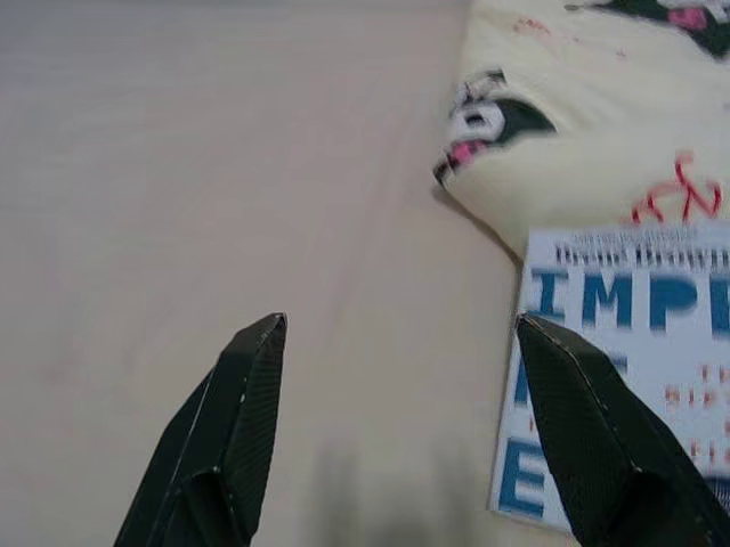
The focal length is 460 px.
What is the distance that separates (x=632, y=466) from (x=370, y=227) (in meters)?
0.357

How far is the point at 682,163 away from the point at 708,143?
0.079ft

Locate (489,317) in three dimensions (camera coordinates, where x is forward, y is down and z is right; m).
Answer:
(0.344, 0.036, 0.092)

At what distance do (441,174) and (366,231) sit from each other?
0.083 meters

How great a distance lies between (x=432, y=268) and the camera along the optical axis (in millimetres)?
379

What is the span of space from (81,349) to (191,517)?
1.110 ft

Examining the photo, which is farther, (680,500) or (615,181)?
(615,181)

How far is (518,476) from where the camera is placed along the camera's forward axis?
0.262 m

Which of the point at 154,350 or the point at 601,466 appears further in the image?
the point at 154,350

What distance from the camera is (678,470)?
66mm

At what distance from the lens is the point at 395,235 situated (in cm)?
40.8

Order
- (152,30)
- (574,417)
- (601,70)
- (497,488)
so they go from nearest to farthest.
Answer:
(574,417) → (497,488) → (601,70) → (152,30)

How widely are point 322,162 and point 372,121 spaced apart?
0.096 m

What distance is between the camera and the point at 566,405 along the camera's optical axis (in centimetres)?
8.7

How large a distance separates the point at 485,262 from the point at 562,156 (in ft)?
0.325

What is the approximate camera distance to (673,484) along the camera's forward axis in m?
0.064

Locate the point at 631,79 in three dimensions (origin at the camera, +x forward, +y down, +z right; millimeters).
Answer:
(490, -200, 281)

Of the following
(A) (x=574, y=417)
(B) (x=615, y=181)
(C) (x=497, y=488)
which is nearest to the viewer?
(A) (x=574, y=417)

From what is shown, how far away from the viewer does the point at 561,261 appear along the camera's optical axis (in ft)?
1.070

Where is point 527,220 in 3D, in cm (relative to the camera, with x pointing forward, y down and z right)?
(35.6, -3.7, 12.4)

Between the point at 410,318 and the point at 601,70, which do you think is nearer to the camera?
the point at 410,318

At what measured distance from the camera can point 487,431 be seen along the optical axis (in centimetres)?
28.6

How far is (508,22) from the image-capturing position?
2.011 feet
